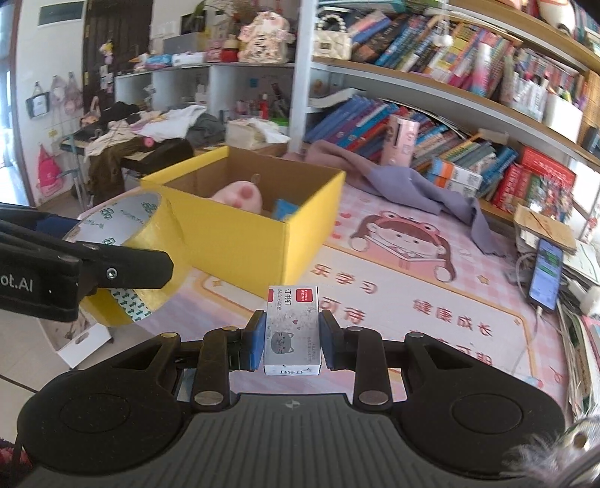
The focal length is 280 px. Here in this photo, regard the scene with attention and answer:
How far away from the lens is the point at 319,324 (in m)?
0.133

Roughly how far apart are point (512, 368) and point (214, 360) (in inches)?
16.02

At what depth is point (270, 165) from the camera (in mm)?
490

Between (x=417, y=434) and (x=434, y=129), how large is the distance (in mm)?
815

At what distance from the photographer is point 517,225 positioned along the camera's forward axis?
0.492 metres

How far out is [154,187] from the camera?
342 millimetres

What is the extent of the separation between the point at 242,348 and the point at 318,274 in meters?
0.316

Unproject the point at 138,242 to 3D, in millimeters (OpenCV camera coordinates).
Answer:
(-72, -4, 119)

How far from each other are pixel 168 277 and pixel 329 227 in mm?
367

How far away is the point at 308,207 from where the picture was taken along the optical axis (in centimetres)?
32.5

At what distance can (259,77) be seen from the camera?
104.1cm

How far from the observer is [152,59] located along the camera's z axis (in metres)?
0.976

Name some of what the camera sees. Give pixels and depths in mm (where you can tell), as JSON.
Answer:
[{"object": "bookshelf", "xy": [431, 86], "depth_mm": 603}, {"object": "purple cloth", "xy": [405, 187], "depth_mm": 624}, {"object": "phone", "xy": [545, 271]}]

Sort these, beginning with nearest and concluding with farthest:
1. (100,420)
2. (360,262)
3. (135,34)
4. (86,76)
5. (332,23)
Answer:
1. (100,420)
2. (360,262)
3. (332,23)
4. (135,34)
5. (86,76)

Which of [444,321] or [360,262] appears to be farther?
[360,262]

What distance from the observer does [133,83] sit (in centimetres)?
117.3

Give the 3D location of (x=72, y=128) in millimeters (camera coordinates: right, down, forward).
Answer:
(-1995, -1117, 1796)

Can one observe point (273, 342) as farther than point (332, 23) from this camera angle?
No
